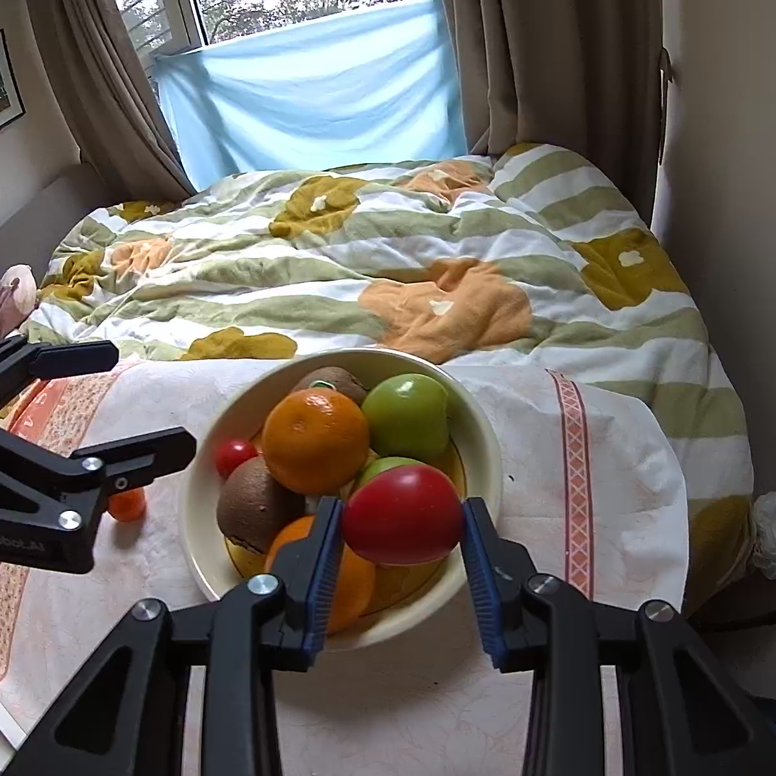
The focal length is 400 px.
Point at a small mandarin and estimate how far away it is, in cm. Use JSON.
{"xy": [128, 503], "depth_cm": 23.8}
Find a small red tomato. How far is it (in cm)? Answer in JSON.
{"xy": [235, 455], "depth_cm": 24.0}
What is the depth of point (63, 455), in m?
0.306
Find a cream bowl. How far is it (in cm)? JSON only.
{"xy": [199, 505], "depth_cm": 22.7}
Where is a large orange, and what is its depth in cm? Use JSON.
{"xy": [315, 440], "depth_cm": 18.8}
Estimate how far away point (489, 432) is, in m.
0.220
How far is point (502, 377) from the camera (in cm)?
29.3
